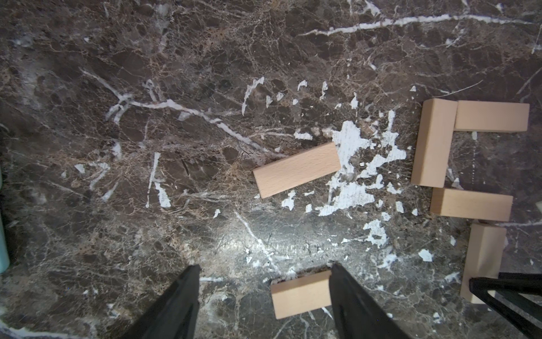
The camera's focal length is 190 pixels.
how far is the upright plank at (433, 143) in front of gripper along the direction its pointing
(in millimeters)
135 millimeters.
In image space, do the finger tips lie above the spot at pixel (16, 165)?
No.
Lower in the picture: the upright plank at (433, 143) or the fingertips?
The fingertips.
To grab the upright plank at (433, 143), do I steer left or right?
Right.
